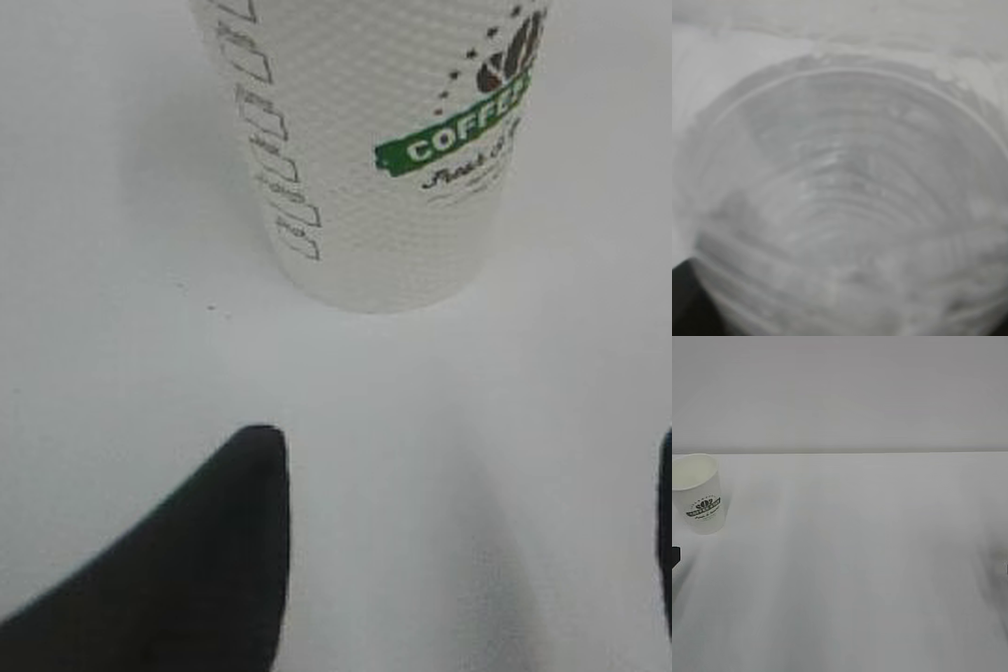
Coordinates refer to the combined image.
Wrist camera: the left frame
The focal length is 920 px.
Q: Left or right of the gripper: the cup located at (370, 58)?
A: Left
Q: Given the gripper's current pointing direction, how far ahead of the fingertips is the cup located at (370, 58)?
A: 5.4 cm
